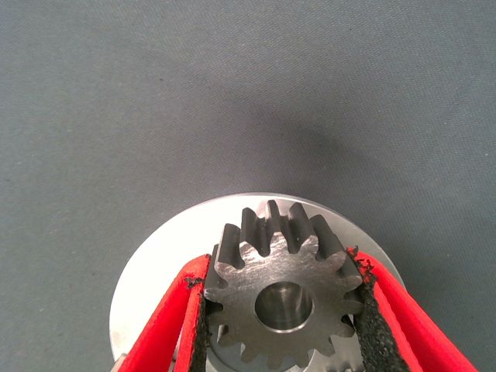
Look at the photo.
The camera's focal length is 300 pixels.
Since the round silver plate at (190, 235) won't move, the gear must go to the left in the image to meet it.
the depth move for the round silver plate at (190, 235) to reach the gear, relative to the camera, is closer
